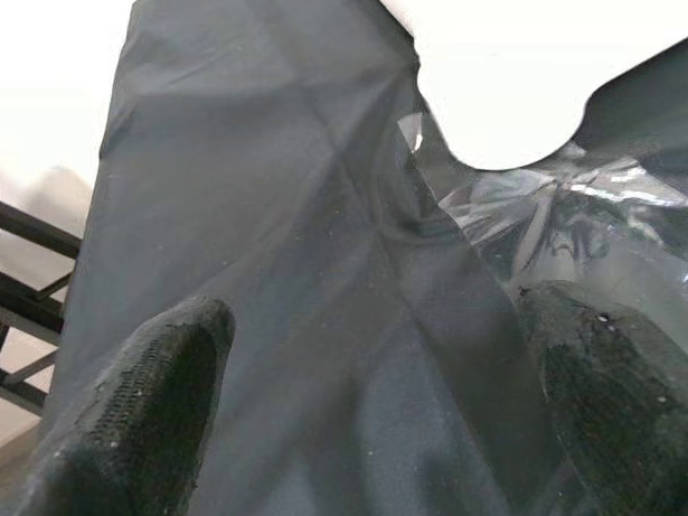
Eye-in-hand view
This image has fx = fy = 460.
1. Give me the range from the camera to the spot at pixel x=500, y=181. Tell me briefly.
Depth: 18 cm.
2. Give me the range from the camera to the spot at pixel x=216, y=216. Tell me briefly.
Depth: 25 cm.
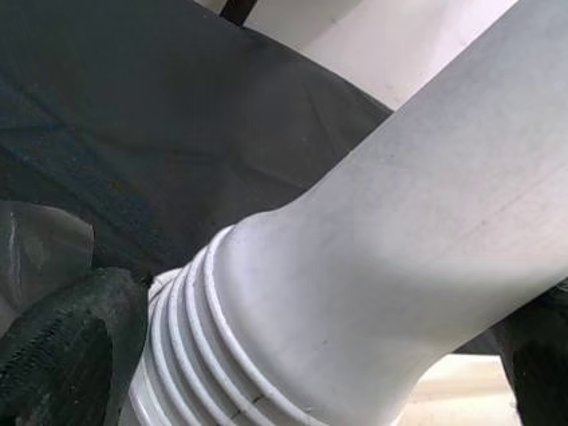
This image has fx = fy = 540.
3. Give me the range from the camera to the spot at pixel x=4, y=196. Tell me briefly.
Depth: 16 cm.
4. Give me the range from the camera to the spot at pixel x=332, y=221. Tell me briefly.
Depth: 8 cm.
